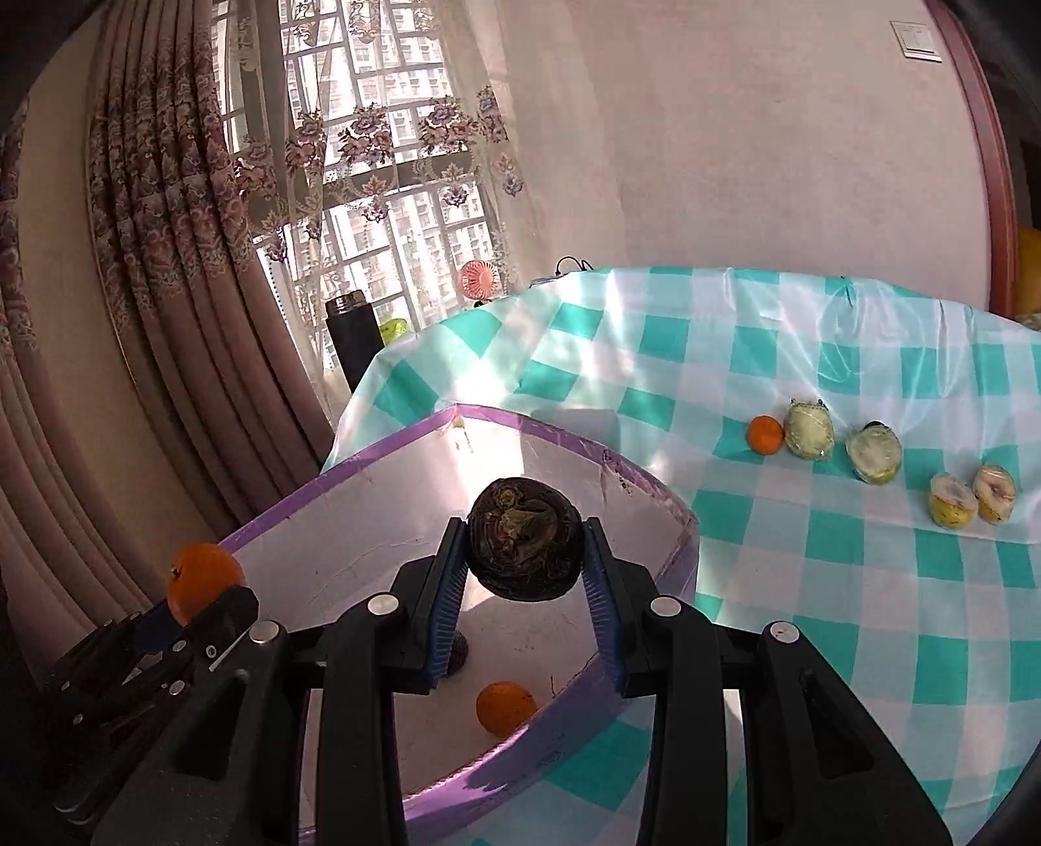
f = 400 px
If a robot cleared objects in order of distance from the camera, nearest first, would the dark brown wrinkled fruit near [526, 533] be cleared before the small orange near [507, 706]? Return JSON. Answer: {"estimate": "yes"}
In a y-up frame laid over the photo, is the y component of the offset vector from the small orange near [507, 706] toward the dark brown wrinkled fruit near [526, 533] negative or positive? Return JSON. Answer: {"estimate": "positive"}
